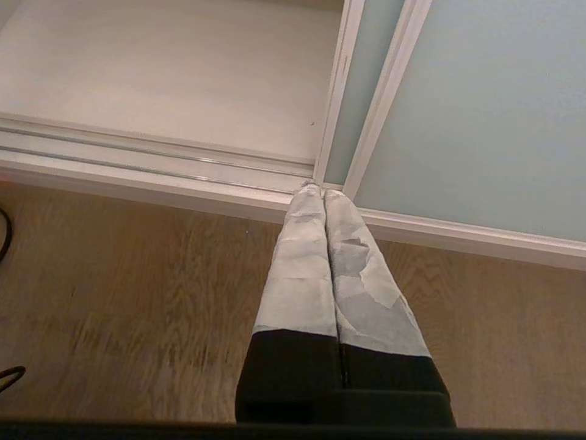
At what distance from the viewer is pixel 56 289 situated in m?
0.69

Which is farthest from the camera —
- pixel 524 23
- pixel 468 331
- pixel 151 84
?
pixel 151 84

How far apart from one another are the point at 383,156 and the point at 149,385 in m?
0.52

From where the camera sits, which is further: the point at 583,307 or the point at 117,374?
the point at 583,307

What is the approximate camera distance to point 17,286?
68.7 centimetres

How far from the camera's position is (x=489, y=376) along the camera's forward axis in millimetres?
682

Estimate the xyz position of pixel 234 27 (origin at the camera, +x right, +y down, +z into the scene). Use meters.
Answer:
(-0.133, -0.431, 0.881)

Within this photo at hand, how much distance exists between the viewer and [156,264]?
0.72 m

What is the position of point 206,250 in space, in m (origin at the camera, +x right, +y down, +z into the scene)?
(-0.164, 0.058, 0.742)

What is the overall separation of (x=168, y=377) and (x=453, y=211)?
1.798 feet

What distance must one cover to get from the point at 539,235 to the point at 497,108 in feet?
1.14

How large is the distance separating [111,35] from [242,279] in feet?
2.00

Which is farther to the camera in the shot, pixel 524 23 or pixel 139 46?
pixel 139 46

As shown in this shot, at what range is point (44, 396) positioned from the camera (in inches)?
24.28

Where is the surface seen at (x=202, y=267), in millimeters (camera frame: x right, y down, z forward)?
(-168, 88, 727)

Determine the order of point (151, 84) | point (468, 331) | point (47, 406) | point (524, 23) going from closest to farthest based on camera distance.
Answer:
point (524, 23) → point (47, 406) → point (468, 331) → point (151, 84)

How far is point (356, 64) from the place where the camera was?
468 millimetres

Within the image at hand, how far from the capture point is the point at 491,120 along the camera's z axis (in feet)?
1.57

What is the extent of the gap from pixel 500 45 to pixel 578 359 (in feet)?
1.99

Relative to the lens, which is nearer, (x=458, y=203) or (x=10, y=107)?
(x=458, y=203)

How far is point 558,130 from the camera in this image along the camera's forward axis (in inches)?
18.89

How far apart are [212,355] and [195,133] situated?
16.16 inches

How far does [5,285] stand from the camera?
0.69 meters
